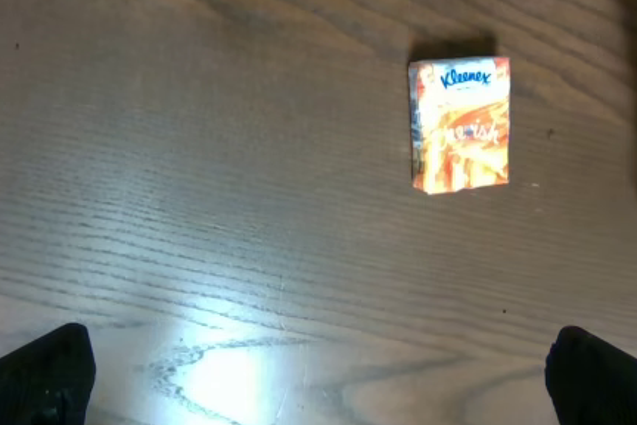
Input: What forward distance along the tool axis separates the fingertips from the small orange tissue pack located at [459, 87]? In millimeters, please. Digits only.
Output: 187
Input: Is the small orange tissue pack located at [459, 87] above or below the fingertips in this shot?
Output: above
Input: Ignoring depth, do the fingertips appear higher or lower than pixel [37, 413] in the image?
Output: higher
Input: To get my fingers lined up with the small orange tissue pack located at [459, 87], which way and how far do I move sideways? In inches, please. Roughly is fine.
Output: right: 3
